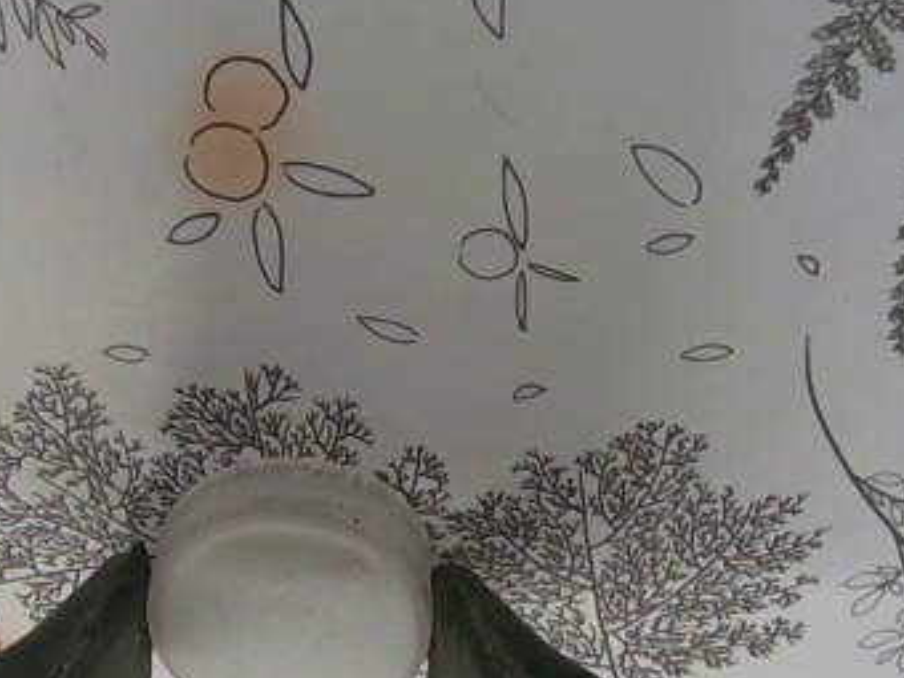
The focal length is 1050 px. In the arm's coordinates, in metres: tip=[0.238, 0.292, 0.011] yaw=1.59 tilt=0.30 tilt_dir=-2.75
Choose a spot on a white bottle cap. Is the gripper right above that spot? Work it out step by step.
White bottle cap: at (293, 586)
Spot straight below the gripper: (293, 582)
Gap right in the picture ≈ 0.001 m
Gap up in the picture ≈ 0.009 m
Picture right, in the arm's axes = (cos(yaw), sin(yaw)) = (cos(1.59), sin(1.59)) = (-0.019, 1.000)
Picture up, in the arm's axes = (-sin(yaw), cos(yaw)) = (-1.000, -0.019)
Move = gap right × picture right + gap up × picture up = 0.001 × (-0.019, 1.000) + 0.009 × (-1.000, -0.019) = (-0.009, 0.001) m
Target = tip + move = (0.238, 0.292) + (-0.009, 0.001) = (0.229, 0.293) m
Distance to move = √((-0.009)² + 0.001²) = 0.009 m
Lined up (within 0.02 m)? 0.009 < 0.02, so yes
